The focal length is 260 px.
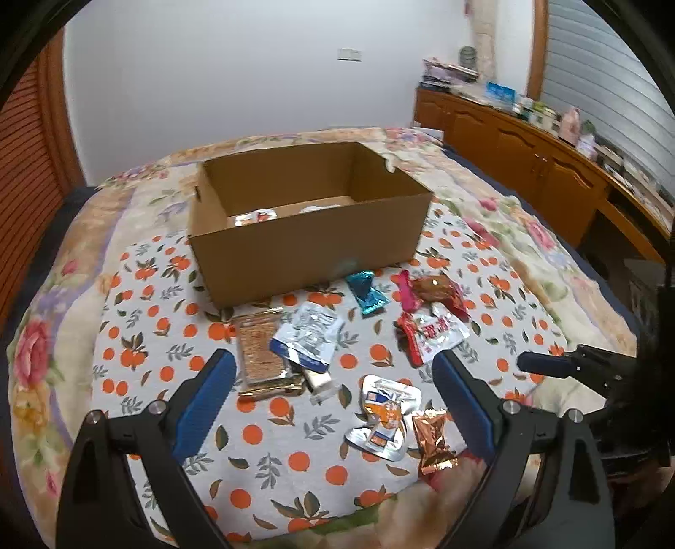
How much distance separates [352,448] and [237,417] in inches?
4.72

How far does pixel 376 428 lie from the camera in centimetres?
21.8

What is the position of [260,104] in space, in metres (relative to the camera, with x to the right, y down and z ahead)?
(-0.496, -1.159, 1.372)

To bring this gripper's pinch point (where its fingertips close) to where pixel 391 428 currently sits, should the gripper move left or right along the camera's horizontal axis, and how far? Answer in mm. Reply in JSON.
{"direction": "right", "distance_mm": 56}

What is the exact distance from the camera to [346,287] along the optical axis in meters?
0.362

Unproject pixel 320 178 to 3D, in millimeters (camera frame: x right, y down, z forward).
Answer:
(-30, -205, 492)

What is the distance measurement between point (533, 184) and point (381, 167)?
1.205 meters

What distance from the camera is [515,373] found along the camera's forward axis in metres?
0.270

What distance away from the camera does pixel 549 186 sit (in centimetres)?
93.6

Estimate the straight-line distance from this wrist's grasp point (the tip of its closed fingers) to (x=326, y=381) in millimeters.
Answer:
141

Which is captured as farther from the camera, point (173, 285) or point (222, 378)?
point (173, 285)

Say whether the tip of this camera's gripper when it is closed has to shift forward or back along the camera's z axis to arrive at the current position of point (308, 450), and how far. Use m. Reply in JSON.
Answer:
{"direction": "forward", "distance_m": 0.080}

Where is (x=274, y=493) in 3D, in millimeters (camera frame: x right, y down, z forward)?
(-57, 198, 175)

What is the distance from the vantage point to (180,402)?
7.1cm

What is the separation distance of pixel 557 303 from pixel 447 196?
0.397 m

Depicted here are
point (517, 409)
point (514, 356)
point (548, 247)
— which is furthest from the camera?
point (548, 247)

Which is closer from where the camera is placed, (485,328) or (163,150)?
(485,328)

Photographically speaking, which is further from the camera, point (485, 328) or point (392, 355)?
point (485, 328)

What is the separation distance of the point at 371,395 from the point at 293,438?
8.9 centimetres

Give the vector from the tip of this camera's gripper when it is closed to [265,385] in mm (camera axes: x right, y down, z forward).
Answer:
(-71, 72, 113)

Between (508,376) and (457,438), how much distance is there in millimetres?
117

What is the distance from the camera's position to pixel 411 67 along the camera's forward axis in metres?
1.441

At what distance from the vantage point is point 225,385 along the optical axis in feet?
0.329

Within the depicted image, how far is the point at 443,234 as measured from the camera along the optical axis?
47.2 cm

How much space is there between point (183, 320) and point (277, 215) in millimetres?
266

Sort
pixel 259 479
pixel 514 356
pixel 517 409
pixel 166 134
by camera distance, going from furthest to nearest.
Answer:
pixel 166 134
pixel 514 356
pixel 259 479
pixel 517 409

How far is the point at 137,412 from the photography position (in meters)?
0.205
